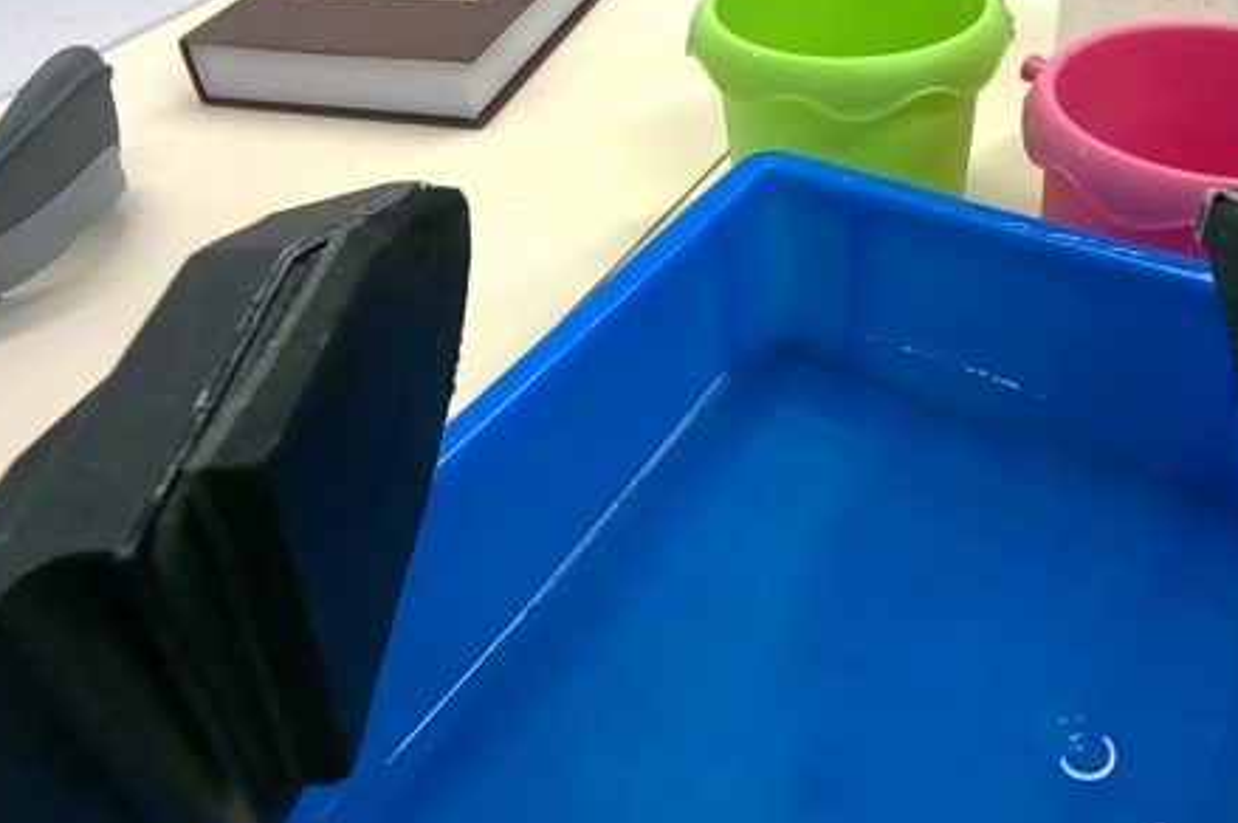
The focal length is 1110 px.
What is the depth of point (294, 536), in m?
0.061
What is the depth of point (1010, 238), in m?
0.288
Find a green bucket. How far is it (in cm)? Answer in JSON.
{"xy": [805, 15], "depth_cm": 43.4}
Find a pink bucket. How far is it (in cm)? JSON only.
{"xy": [1149, 114], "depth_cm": 36.6}
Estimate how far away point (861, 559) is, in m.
0.293
